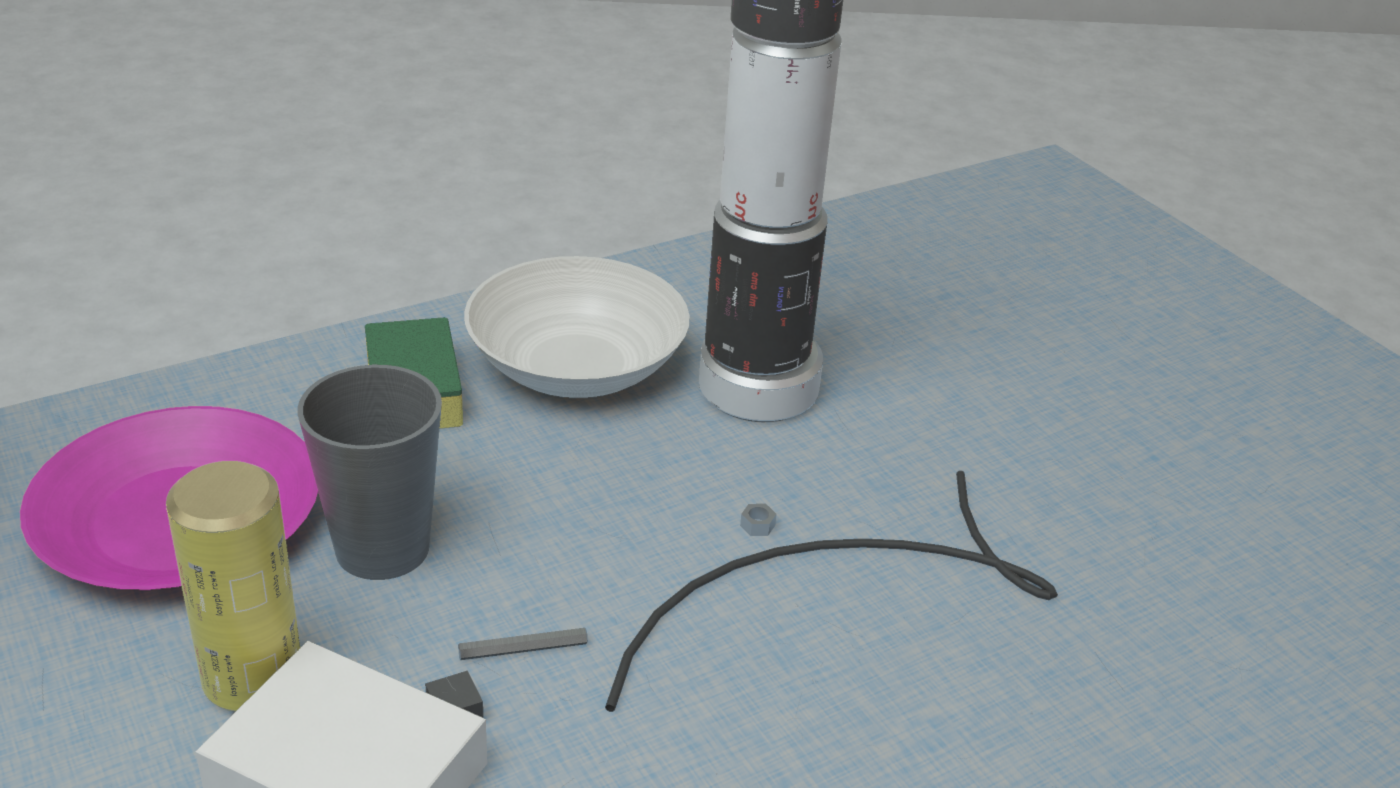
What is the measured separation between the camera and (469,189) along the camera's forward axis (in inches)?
108.07

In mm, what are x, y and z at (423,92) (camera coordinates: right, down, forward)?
(-565, -616, 3064)

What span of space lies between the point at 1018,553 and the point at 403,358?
423 mm

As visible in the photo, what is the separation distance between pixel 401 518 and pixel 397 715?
13.6 centimetres

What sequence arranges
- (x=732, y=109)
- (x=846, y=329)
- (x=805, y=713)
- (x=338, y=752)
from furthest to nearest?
(x=846, y=329)
(x=732, y=109)
(x=805, y=713)
(x=338, y=752)

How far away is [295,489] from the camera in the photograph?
917 mm

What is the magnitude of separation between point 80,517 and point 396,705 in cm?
27.2

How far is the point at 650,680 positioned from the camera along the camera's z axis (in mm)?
829

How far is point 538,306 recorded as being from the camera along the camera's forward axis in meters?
1.10

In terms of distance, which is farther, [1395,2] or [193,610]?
[1395,2]

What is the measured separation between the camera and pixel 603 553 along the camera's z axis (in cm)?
91.1

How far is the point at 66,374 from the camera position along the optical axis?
2217mm

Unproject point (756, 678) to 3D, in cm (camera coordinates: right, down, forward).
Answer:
(3.1, 15.9, 83.5)

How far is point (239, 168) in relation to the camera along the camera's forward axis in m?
2.76

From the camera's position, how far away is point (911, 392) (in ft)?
3.50

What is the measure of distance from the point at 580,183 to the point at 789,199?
1.89 meters

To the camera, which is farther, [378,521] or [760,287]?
[760,287]
